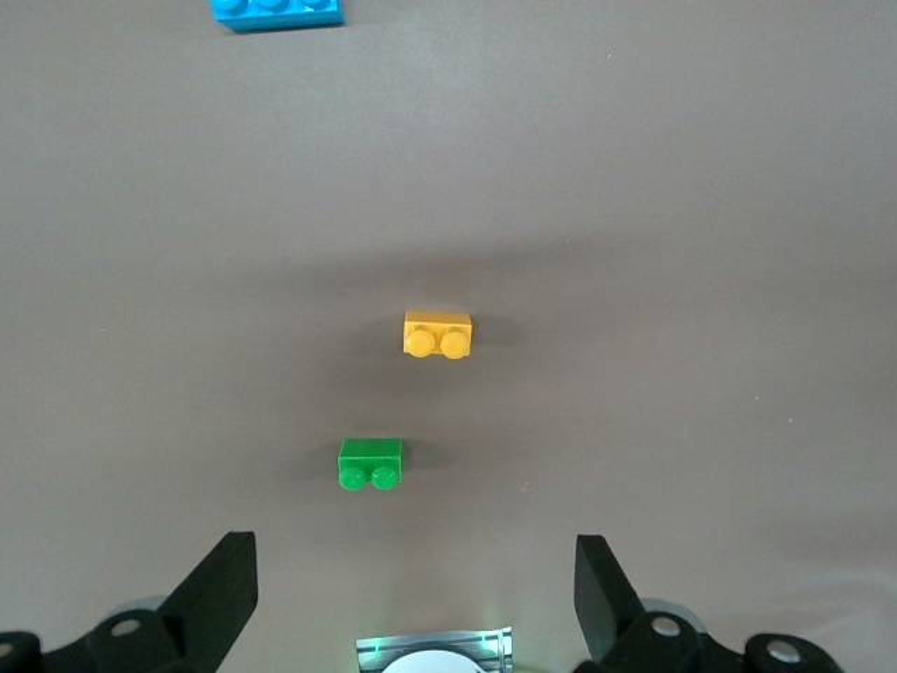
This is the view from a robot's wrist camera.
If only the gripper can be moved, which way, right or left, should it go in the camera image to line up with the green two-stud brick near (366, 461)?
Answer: left
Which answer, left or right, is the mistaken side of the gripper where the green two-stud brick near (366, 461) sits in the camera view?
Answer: right
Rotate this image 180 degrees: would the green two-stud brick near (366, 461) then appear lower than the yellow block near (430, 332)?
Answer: no
